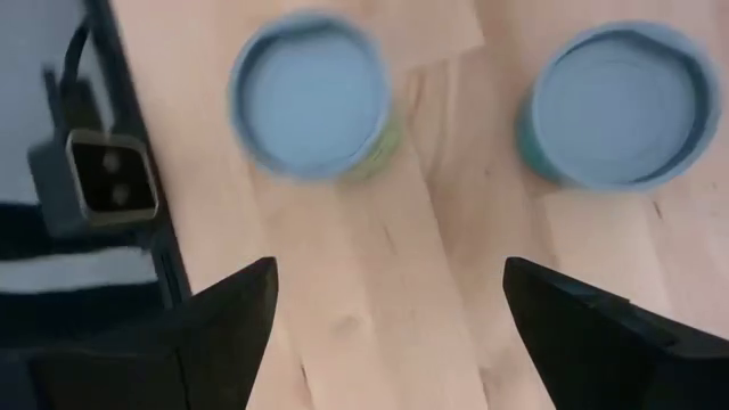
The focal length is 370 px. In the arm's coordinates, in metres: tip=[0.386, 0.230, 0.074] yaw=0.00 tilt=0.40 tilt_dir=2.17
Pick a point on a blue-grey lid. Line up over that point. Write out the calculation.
Blue-grey lid: pixel (310, 81)
Where the gripper would land: (421, 239)
Error right in the image ≈ -0.038 m
Error up in the image ≈ 0.067 m
Image right, in the arm's axes = (cos(yaw), sin(yaw)) = (cos(0.00), sin(0.00)) = (1.000, 0.000)
Image up, in the arm's axes = (-sin(yaw), cos(yaw)) = (0.000, 1.000)
Move = error right × image right + error up × image up = -0.038 × (1.000, 0.000) + 0.067 × (0.000, 1.000) = (-0.038, 0.067) m
New position = tip + move = (0.386, 0.230) + (-0.038, 0.067) = (0.348, 0.297) m
Distance to move = √((-0.038)² + 0.067²) = 0.077 m
Lined up already (within 0.02 m)? 0.077 ≥ 0.02, so no
